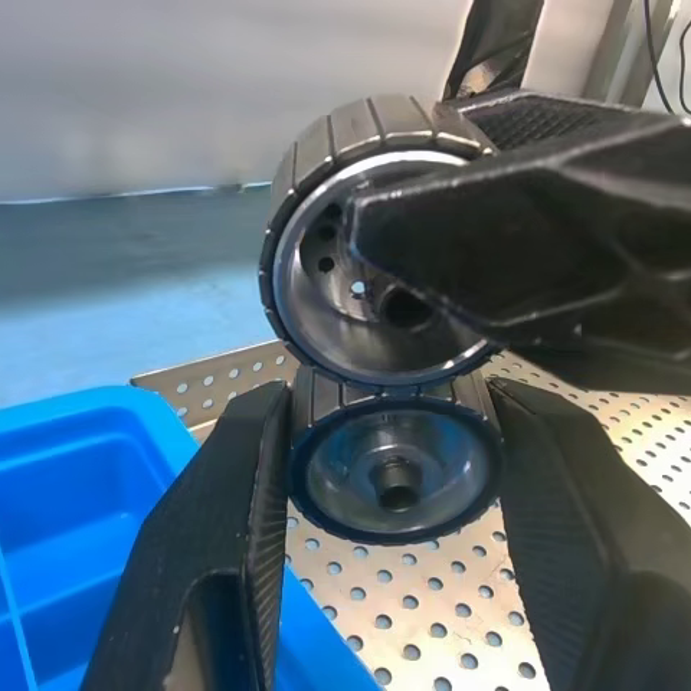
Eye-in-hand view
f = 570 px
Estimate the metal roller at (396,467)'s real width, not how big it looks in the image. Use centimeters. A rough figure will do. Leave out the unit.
3
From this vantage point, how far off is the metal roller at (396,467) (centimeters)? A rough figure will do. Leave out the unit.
8
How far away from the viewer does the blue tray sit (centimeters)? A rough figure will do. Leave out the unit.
22
